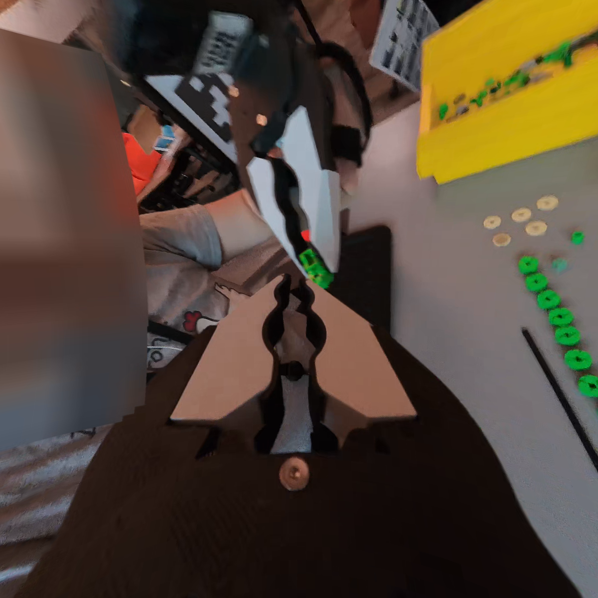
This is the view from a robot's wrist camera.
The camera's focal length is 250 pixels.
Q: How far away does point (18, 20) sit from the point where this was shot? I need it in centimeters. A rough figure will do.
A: 403 centimeters from the camera.
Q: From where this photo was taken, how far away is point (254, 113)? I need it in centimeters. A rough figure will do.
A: Roughly 18 centimeters from the viewpoint.
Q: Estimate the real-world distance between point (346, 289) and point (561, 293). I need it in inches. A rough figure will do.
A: approx 9 inches
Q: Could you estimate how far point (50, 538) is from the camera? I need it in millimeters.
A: It's about 219 millimeters away.
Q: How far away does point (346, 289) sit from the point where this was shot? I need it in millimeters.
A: About 391 millimeters.
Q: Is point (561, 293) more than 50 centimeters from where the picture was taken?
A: No.
